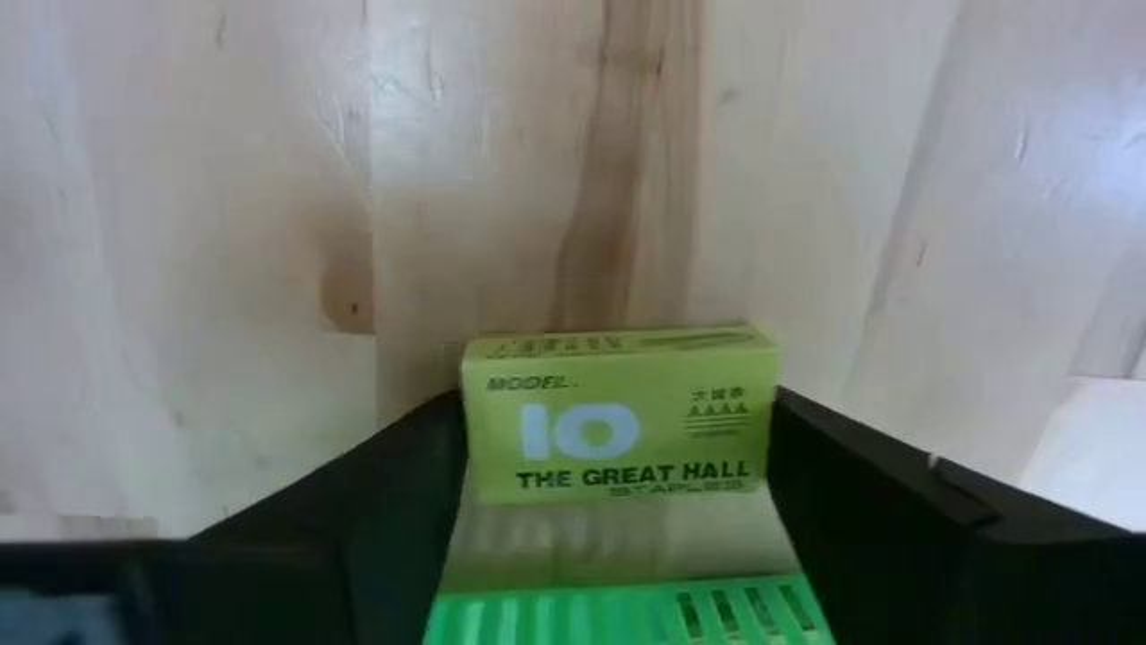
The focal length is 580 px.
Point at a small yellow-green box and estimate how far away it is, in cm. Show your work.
Location: (615, 412)
Edges: (467, 421), (768, 408)
Size in pixels = sqrt((768 - 467)^2 + (421 - 408)^2) = 301 px
Actual size ≈ 4.9 cm
Distance from the camera = focal length * actual size / size in pixels = 580 * 4.9 / 301 = 9.4 cm
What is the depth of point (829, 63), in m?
0.093
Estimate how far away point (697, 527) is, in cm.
12.2
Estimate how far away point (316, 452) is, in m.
0.110
